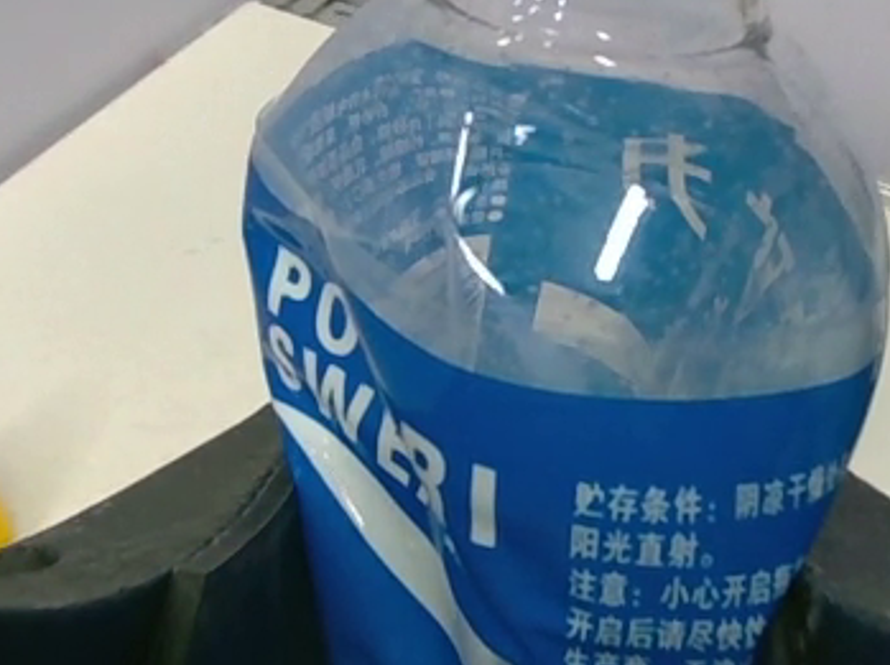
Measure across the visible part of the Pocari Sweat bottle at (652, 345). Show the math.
Real size ≈ 4.5 cm
Edge pixels: (272, 391), (887, 317)
Apparent size = √((887 − 272)² + (391 − 317)²) = 619 px
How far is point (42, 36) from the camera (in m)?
0.797
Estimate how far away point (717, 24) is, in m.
0.077
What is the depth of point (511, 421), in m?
0.067
